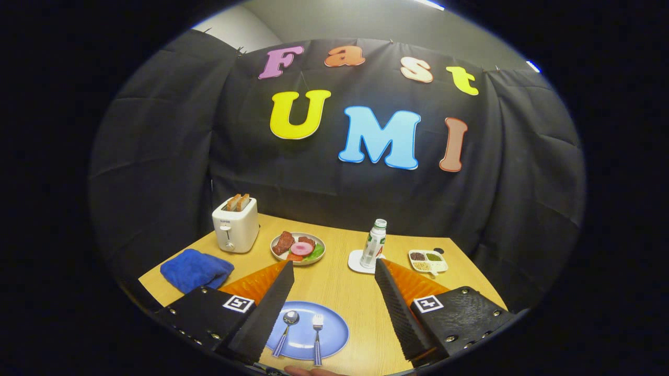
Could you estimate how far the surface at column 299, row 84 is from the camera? Maybe 0.690 m.
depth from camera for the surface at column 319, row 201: 0.830 m or so.
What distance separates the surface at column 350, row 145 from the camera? Around 0.739 m.
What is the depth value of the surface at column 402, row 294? Close to 0.080 m.
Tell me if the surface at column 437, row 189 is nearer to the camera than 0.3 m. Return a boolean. False
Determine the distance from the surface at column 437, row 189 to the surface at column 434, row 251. Close to 0.333 m.
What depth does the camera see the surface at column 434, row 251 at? About 0.641 m.
